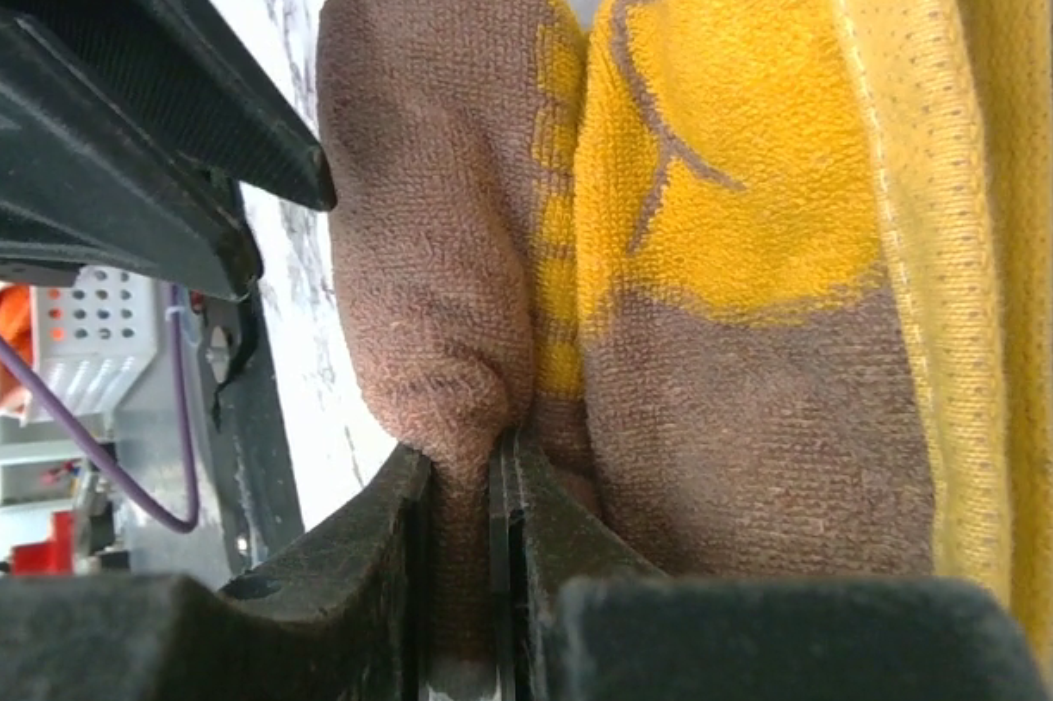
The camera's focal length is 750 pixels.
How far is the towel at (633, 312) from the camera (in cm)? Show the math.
Real size ≈ 10.9 cm
Opposite edges: (346, 333), (1049, 283)
Size in the image = √((1049 - 346)² + (333 - 283)²) = 705 px
Depth = focal length × real size / size in the image = 750 × 10.9 / 705 = 11.6 cm
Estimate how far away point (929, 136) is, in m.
0.08
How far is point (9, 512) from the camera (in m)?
2.18
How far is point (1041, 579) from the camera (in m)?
0.08
